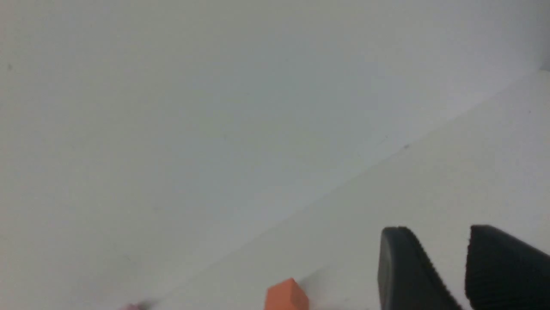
**Find the real distance, not the image one, between the orange cube near column 285, row 296 and pixel column 471, row 171. [centimetres]**
25.9

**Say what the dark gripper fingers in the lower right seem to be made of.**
They look like they are made of black plastic or rubber.

**Is the orange cube near column 285, row 296 farther from the camera than pixel column 6, row 147, or is it the other way around?**
pixel column 6, row 147

**Pixel column 258, row 146 vs pixel column 354, row 239: is the first one farther from the camera? Write 1 for yes and 0 for no.**
1

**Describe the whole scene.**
A small orange block sits on a plain, pale surface near the bottom of the view, with a pale, blank area above a slanting edge. Two dark gripper fingers reach in at the lower right, and a small pinkish object is partly visible at the lower left. The picture is dim and mostly empty.

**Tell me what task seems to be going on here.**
The gripper may be getting ready to pick up the small orange block, though it isn't holding it yet.

**Please determine whether pixel column 471, row 171 is closer to the camera than pixel column 328, row 145. Write 1 for yes and 0 for no.**
1

